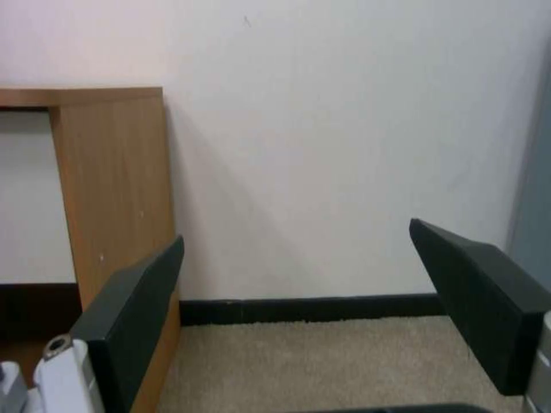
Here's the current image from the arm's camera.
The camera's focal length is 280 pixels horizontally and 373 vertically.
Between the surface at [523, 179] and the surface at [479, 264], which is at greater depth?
surface at [523, 179]

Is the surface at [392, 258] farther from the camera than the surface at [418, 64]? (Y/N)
Y.

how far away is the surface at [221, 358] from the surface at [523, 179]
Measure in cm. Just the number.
82.1

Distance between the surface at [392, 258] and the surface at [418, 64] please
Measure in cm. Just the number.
36.5

